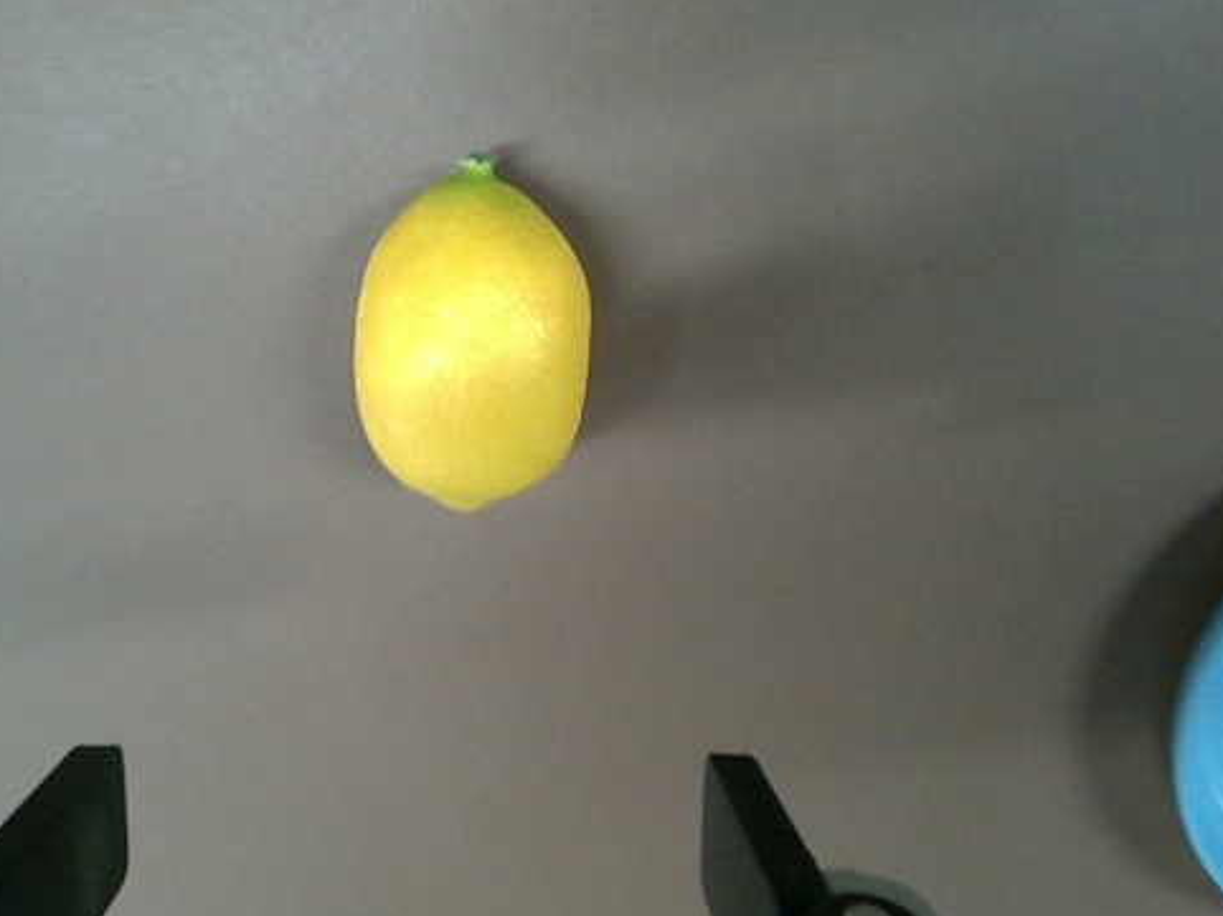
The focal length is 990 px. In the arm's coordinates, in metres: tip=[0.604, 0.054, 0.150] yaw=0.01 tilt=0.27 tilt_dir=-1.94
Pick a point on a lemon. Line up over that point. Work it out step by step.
Lemon: at (473, 338)
Going straight down, the gripper lands at: (491, 467)
Offset right in the image ≈ 0.002 m
Offset up in the image ≈ 0.057 m
Image right, in the arm's axes = (cos(yaw), sin(yaw)) = (cos(0.01), sin(0.01)) = (1.000, 0.010)
Image up, in the arm's axes = (-sin(yaw), cos(yaw)) = (-0.010, 1.000)
Move = offset right × image right + offset up × image up = 0.002 × (1.000, 0.010) + 0.057 × (-0.010, 1.000) = (0.001, 0.057) m
Target = tip + move = (0.604, 0.054) + (0.001, 0.057) = (0.605, 0.111) m
Distance to move = √(0.001² + 0.057²) = 0.057 m
Already lined up (within 0.02 m)? 0.057 ≥ 0.02, so no
